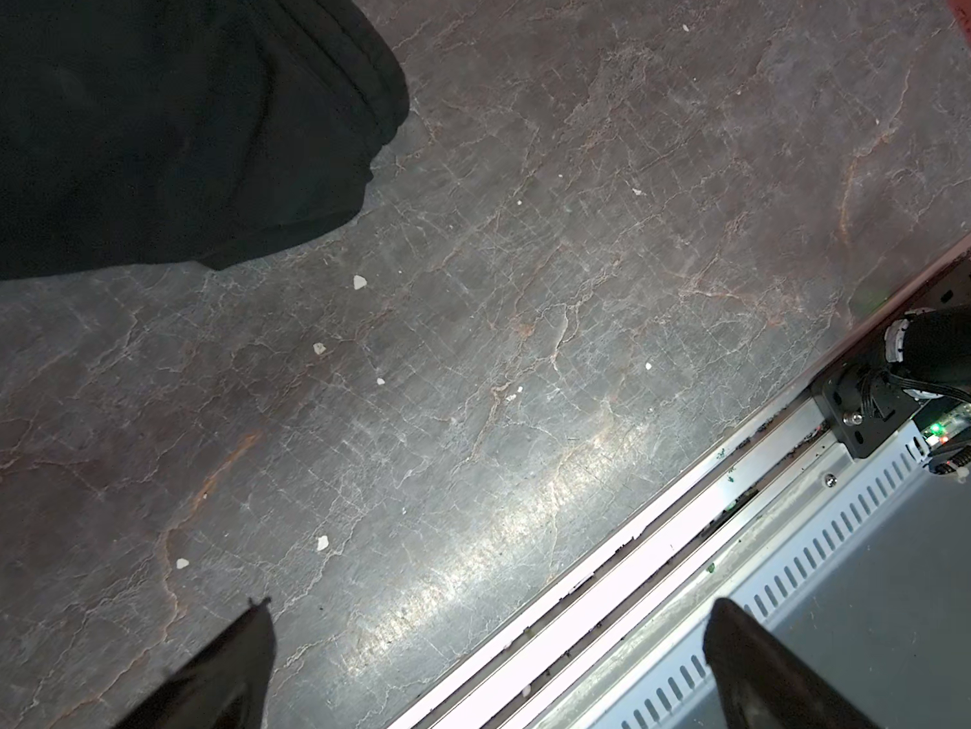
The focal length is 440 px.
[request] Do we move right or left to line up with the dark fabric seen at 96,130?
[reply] left
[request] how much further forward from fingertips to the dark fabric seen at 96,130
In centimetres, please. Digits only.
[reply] 21.7
